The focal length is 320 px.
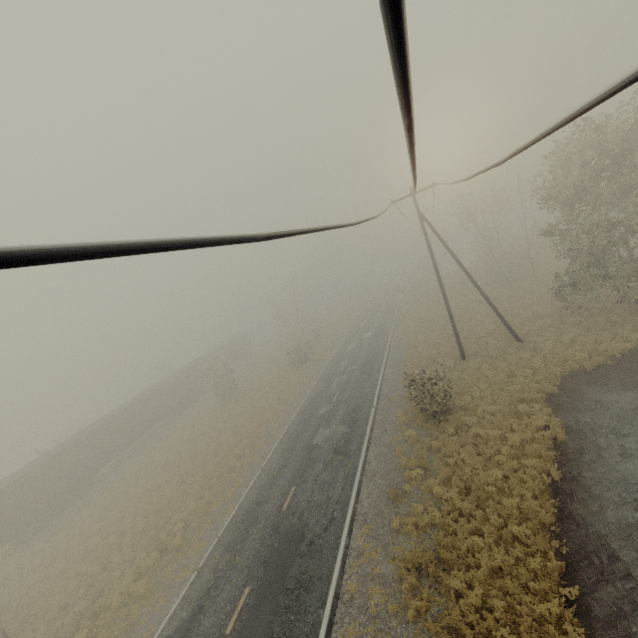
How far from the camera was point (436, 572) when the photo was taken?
1005 cm

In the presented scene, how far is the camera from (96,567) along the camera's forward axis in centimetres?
1792

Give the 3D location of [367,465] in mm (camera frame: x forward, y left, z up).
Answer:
(16375, -2482, -7497)

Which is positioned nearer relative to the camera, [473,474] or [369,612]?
[369,612]

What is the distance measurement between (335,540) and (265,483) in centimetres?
694

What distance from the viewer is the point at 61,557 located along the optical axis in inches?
812

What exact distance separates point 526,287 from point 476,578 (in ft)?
92.8

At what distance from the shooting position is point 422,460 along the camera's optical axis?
14.4m

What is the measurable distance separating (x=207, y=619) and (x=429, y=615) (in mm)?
8243

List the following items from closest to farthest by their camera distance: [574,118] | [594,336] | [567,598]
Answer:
[574,118] < [567,598] < [594,336]

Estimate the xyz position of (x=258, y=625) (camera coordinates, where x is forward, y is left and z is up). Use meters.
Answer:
(10.70, 2.02, -10.28)

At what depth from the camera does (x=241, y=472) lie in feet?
70.5

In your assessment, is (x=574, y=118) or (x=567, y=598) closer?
(x=574, y=118)

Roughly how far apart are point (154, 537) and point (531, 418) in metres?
21.1

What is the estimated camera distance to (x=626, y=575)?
826 centimetres

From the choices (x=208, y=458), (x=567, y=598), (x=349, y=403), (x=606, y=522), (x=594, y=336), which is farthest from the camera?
(x=208, y=458)

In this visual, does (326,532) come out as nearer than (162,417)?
Yes

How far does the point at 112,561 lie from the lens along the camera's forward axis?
1781 centimetres

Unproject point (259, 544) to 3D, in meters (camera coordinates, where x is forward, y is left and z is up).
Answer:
(14.11, 2.62, -9.99)

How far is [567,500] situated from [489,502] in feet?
7.75

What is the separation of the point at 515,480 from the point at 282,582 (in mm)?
9416

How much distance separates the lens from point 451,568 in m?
10.1
